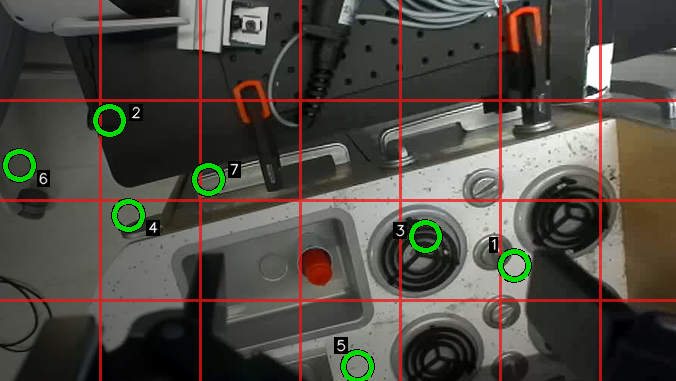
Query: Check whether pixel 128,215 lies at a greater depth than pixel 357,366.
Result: yep
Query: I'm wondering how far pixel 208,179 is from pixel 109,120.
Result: approximately 33.1 centimetres
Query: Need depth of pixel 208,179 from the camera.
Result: approximately 85.0 centimetres
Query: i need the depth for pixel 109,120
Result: approximately 52.4 centimetres
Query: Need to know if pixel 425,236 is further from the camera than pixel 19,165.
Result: nope
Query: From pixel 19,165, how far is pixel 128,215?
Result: approximately 26.7 centimetres
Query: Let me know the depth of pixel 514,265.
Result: approximately 79.2 centimetres
